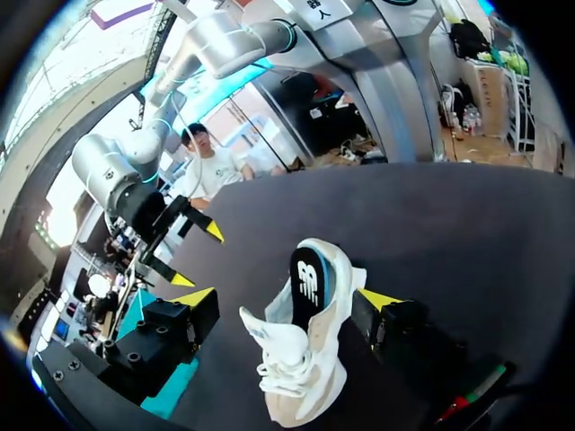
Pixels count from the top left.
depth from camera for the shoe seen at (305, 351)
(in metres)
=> 0.16
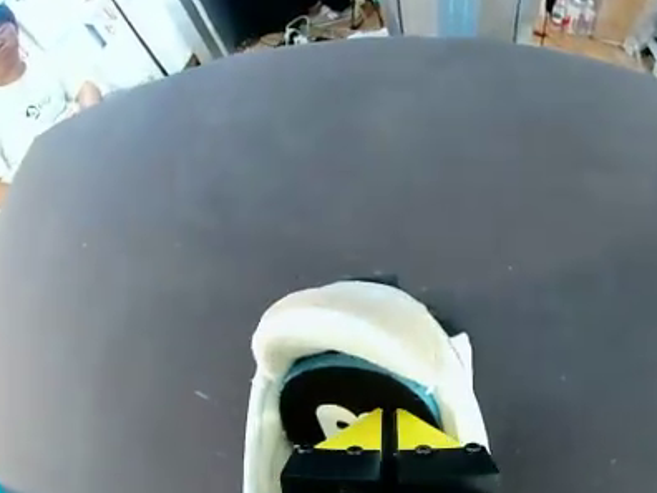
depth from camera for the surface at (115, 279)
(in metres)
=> 0.28
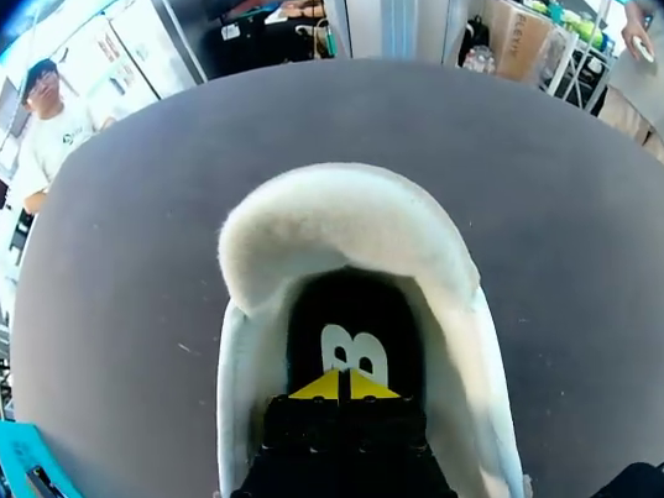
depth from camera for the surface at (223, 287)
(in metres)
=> 0.17
